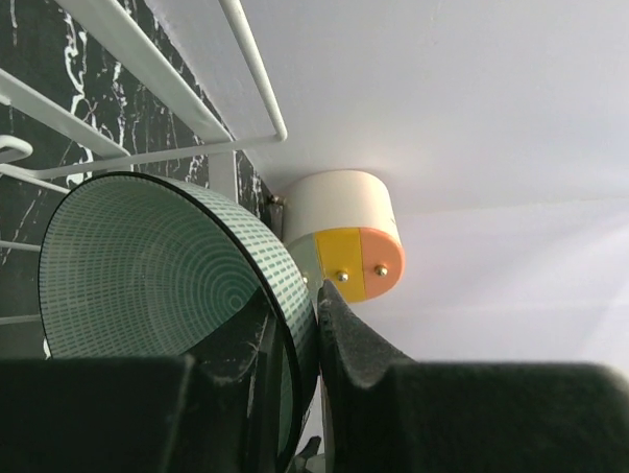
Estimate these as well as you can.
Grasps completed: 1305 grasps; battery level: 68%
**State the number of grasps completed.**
1305 grasps have been completed.

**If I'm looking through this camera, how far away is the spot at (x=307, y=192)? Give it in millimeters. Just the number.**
793

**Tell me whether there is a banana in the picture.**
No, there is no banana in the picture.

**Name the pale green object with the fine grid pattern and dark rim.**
It is a bowl.

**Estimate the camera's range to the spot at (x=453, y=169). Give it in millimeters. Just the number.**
812

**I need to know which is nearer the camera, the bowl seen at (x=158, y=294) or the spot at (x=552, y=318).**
bowl seen at (x=158, y=294)

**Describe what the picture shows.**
A black gripper is at a pale green patterned bowl beside a white wire rack, with a dark veined surface behind it and a cream rounded object with colored panels further away.

